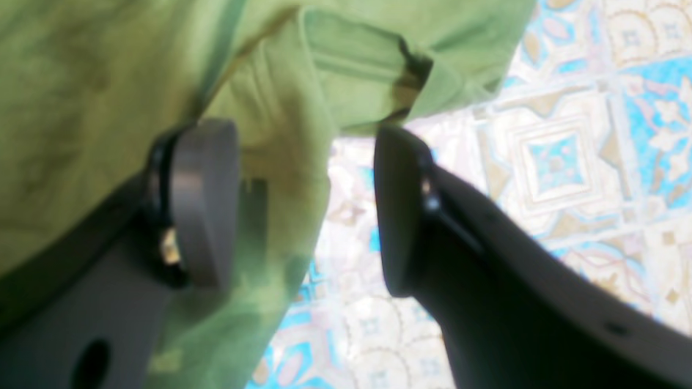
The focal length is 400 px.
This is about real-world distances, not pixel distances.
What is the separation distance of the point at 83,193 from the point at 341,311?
139 millimetres

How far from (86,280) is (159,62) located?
0.484 ft

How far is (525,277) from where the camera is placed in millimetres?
66

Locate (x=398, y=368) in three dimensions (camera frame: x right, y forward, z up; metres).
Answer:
(0.026, 0.220, -0.091)

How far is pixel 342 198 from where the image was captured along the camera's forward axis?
214mm

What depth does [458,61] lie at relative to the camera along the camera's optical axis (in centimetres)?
22.2

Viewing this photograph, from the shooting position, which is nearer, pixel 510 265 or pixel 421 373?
pixel 510 265

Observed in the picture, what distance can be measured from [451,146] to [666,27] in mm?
151

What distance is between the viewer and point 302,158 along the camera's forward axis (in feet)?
0.550

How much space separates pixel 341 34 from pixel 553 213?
15.1 cm

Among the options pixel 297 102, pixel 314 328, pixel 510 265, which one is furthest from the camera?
pixel 314 328

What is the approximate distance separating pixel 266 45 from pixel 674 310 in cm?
26.6

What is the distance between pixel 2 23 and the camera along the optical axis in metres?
0.167

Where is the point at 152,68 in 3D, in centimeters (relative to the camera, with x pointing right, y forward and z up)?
(-9.2, 17.8, 6.0)

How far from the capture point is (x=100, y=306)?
2.56 inches

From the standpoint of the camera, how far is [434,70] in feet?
0.644

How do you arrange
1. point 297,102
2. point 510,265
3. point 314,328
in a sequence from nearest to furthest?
point 510,265
point 297,102
point 314,328

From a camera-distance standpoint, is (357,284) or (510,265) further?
(357,284)

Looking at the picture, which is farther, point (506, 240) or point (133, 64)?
point (133, 64)

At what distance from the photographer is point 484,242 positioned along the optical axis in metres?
0.075

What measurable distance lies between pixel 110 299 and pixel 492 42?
8.81 inches

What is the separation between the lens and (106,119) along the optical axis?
0.176 m

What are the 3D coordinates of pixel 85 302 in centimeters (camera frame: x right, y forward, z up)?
(-4.2, 6.1, -1.8)
